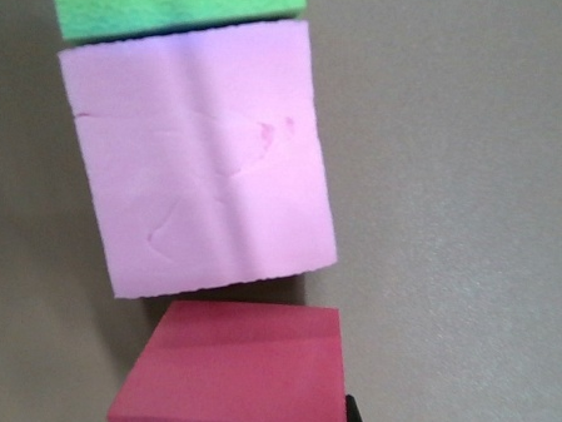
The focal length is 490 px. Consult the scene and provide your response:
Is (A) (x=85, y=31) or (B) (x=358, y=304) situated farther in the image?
(B) (x=358, y=304)

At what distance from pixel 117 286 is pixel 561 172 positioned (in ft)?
0.533

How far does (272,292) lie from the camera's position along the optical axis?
194mm

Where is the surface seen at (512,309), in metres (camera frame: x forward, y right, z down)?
(0.193, 0.093, 0.040)

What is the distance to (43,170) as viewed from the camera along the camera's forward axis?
0.187m

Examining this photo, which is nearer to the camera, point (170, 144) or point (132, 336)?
point (170, 144)

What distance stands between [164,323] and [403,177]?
0.334 ft

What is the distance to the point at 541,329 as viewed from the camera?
0.639ft

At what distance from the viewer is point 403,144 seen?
0.599 ft

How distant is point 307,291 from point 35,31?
0.140 metres

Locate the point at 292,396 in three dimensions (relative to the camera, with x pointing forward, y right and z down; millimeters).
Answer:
(119, 3, 46)

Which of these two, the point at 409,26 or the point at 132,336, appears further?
the point at 132,336

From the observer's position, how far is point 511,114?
180mm

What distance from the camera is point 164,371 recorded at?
128 millimetres

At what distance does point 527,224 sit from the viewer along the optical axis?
0.187 m

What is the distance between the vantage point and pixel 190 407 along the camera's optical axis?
0.115m

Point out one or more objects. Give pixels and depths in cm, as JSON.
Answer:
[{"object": "red block", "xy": [235, 417], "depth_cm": 11.2}]

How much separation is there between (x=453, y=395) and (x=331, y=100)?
0.132 meters
